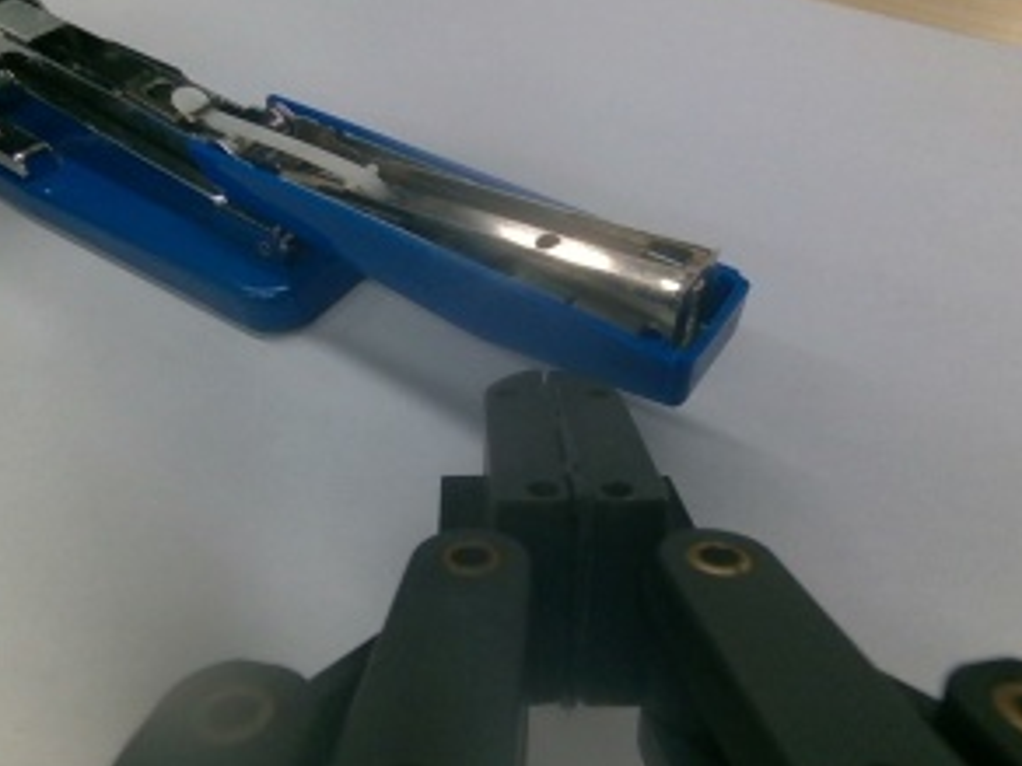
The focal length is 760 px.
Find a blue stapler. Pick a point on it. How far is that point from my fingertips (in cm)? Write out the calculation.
Where the fingertips would meet: pixel (538, 431), depth ≈ 11.2 cm
Blue stapler: pixel (253, 204), depth ≈ 16.0 cm
Forward = object depth − fingertip depth = 16.0 − 11.2 = 4.8 cm
Right of the fingertips ≈ -5.6 cm
Down from the fingertips ≈ -4.5 cm
Total distance = √(forward² + right² + down²) = √(4.8² + (-5.6)² + (-4.5)²) = 8.6 cm
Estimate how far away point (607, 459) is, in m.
0.08
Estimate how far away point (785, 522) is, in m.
0.14
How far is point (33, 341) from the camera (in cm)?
16.7
